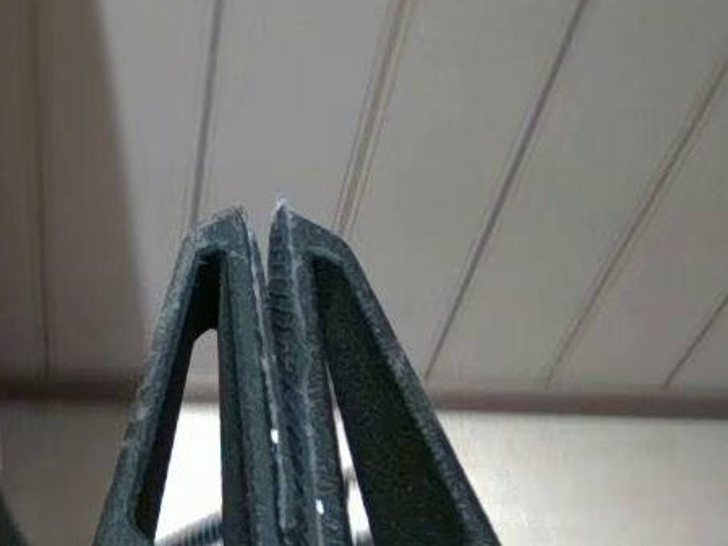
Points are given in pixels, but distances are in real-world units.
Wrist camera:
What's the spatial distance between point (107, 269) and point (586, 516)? Around 50.9 cm
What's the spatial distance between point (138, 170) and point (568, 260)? Around 35.7 cm
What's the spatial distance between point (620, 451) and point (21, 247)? Around 62.0 cm
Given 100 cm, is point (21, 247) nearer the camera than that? Yep
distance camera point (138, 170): Around 73.0 cm
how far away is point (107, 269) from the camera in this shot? Around 81.5 cm
